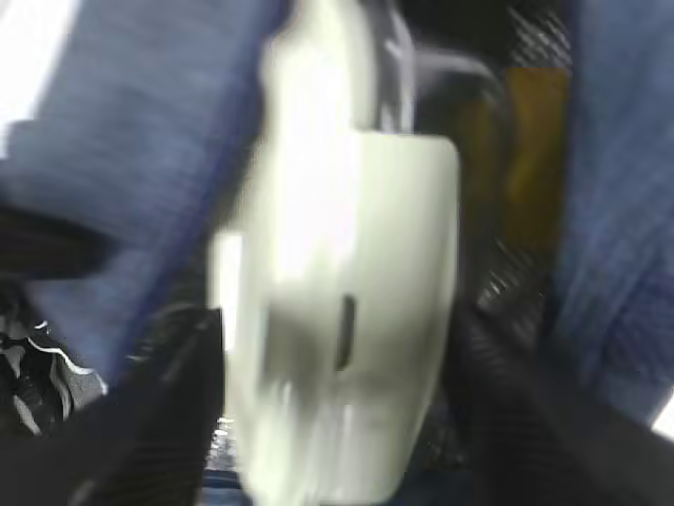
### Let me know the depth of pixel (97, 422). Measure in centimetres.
7.5 centimetres.

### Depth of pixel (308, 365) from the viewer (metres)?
0.111 metres.

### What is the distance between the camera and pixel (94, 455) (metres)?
0.066 metres.

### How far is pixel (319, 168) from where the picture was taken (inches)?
4.1 inches.

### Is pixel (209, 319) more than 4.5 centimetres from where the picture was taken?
Yes.

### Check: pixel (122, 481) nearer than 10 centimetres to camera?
Yes.

